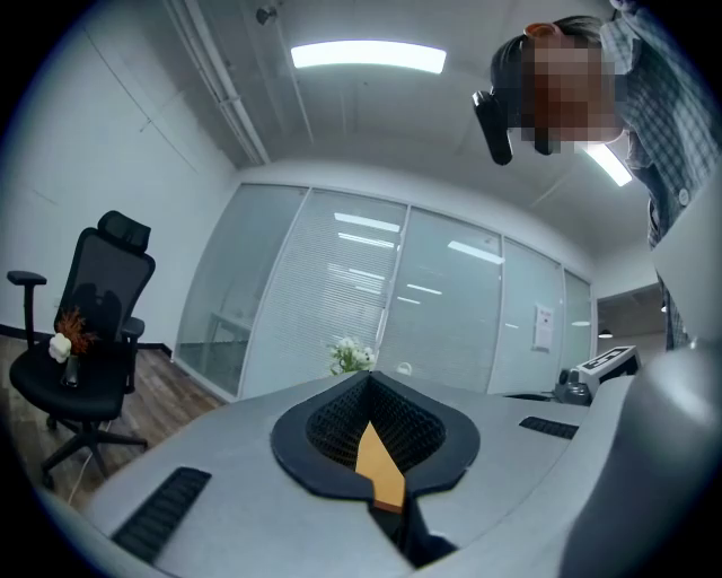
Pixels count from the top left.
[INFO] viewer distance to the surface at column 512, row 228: 1.55 m.
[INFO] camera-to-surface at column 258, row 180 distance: 1.75 m.
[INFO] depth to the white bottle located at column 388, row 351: White bottle not visible.
